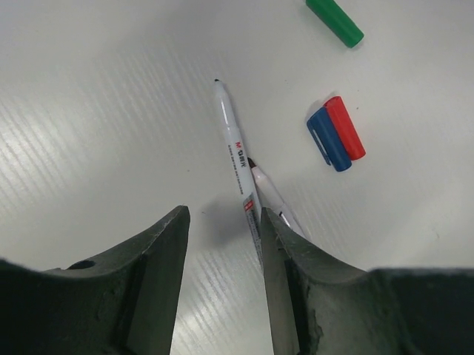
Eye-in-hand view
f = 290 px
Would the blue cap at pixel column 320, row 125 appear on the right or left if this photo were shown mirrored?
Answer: left
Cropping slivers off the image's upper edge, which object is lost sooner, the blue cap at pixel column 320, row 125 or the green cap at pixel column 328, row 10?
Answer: the green cap
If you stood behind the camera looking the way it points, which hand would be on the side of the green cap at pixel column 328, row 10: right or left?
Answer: right
